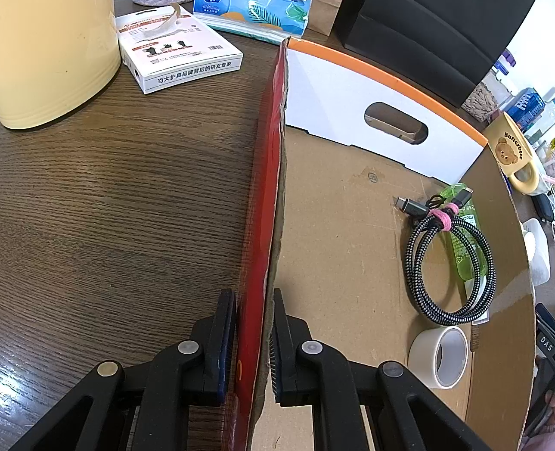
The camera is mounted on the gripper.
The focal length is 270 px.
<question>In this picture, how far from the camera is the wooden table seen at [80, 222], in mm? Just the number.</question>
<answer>131</answer>
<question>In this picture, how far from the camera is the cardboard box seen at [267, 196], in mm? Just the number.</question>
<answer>95</answer>
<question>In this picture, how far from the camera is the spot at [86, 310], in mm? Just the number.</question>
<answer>114</answer>
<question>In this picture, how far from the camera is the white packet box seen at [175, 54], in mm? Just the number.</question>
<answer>182</answer>
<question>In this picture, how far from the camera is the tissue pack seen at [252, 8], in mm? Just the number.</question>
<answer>221</answer>
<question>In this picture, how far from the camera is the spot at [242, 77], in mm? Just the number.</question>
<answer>219</answer>
